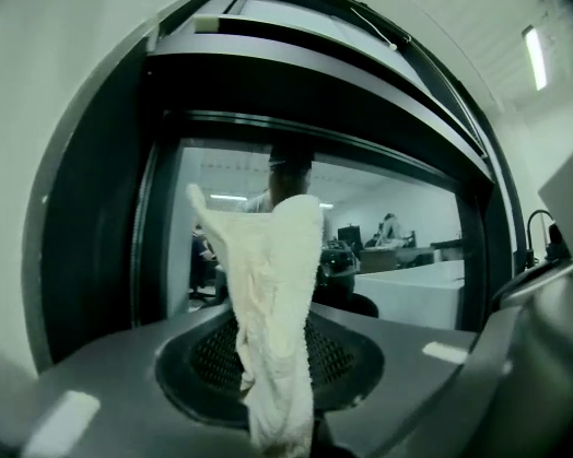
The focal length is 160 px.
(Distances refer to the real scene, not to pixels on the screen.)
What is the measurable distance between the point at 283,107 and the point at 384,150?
8.17 inches

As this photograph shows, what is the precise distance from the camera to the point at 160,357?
0.04 metres

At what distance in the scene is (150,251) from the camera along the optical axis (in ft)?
0.54

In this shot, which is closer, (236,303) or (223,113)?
(236,303)

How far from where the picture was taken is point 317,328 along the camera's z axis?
2.93 inches

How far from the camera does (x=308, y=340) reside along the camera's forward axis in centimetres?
8.0

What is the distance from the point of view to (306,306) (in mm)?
79

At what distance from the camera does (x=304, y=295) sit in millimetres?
80

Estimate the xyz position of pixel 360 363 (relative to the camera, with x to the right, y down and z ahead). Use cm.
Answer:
(2.9, 5.1, 5.1)

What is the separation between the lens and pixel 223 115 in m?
0.19

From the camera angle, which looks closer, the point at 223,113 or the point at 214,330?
the point at 214,330

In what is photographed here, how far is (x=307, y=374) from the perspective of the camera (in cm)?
7.4

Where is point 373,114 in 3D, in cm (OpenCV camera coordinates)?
(12.8, -16.1, 19.5)

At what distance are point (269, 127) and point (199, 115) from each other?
0.10 meters

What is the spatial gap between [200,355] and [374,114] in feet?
1.00

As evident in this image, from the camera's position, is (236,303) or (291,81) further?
(291,81)

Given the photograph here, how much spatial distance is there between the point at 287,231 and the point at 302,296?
1.36 inches

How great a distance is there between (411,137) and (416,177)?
0.617 feet

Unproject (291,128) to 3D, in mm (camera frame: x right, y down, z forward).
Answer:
(10, -153, 228)

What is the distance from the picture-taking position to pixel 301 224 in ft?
0.29

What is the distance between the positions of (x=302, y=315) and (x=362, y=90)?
24.2cm
